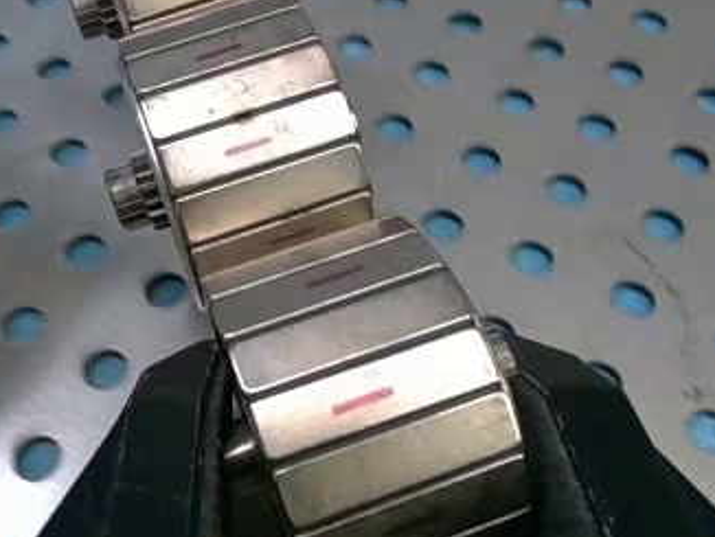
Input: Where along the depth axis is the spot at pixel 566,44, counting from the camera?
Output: Roughly 0.16 m
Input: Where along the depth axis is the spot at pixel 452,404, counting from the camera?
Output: Roughly 0.08 m
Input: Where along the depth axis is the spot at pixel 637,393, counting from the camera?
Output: Roughly 0.12 m
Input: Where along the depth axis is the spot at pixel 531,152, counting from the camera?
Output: Roughly 0.15 m
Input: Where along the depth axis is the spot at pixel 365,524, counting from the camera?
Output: Roughly 0.08 m
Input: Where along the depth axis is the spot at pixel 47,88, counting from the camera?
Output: Roughly 0.15 m
